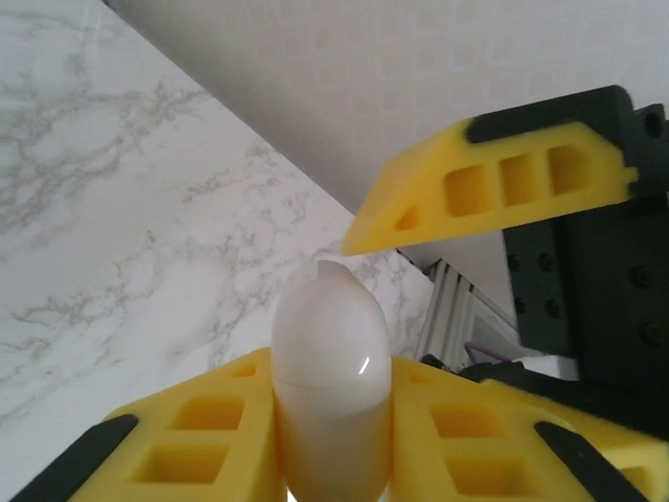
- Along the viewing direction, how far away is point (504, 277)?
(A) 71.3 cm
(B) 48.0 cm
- (A)
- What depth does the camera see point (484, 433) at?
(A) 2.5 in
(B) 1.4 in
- (A)
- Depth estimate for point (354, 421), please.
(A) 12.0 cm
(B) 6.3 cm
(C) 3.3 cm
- (B)
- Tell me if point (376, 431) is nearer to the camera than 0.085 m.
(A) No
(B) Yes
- (B)
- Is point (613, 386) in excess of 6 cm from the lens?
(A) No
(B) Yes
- (B)
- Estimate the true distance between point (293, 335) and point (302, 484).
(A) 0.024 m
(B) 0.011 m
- (A)
